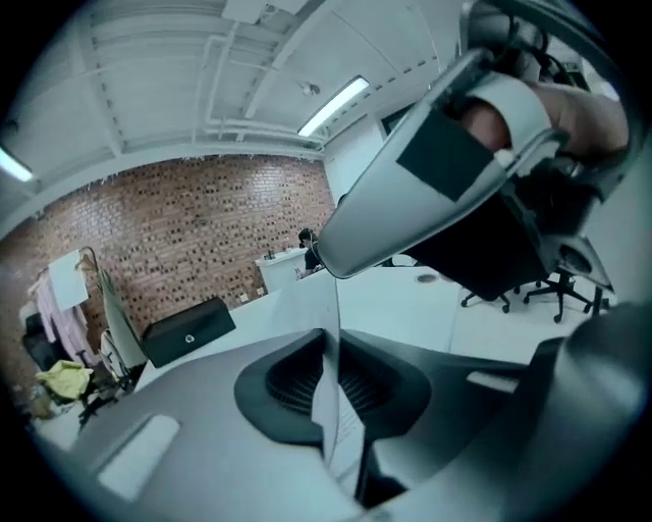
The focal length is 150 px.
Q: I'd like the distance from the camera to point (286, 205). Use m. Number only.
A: 2.396
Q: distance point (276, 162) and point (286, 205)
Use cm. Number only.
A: 78.1
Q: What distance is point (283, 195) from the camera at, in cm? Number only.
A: 236.3
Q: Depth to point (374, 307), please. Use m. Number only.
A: 0.319
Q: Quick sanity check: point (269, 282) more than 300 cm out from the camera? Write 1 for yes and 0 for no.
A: 0
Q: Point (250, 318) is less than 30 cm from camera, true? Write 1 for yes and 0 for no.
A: 0
